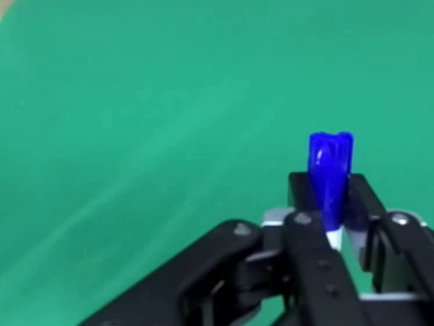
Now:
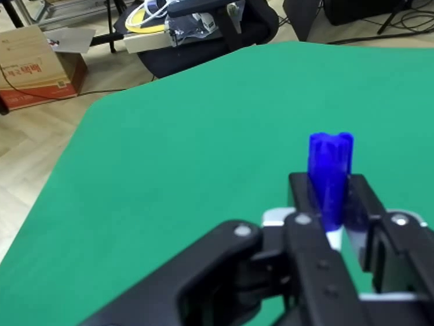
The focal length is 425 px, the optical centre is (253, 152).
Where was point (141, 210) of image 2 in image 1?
[95, 89]
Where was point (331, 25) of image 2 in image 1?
out of view
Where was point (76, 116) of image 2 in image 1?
out of view
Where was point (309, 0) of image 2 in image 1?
out of view
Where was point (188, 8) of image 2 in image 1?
out of view
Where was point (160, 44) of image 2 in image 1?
out of view
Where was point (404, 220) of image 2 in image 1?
on the gripper
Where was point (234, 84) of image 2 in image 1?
out of view
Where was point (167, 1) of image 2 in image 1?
out of view
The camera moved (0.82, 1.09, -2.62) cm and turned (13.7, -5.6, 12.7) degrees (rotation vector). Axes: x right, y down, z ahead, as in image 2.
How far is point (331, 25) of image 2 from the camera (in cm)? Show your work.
Match in image 1: out of view, so can't triangulate
Depth ≈ 269.3 cm
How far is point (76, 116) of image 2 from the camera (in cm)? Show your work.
Match in image 1: out of view, so can't triangulate
Depth ≈ 235.0 cm
